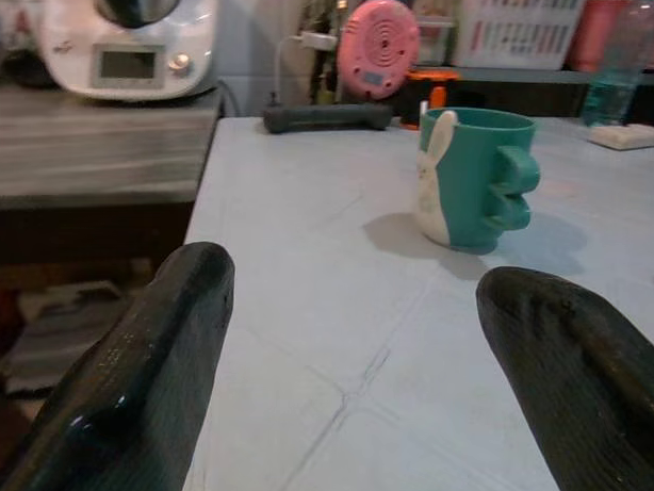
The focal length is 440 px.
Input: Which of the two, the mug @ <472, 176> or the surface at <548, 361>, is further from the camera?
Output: The mug @ <472, 176> is the more distant one.
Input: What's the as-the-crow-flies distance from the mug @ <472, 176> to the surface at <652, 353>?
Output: 9.3 inches or so.
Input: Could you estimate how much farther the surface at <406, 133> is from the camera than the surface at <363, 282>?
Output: About 14.6 inches.
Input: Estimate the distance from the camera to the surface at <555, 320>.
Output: About 3.0 inches.
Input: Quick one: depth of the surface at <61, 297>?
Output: Close to 38.4 inches.
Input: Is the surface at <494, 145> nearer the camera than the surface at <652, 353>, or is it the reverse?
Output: The surface at <652, 353>, by the look of it.
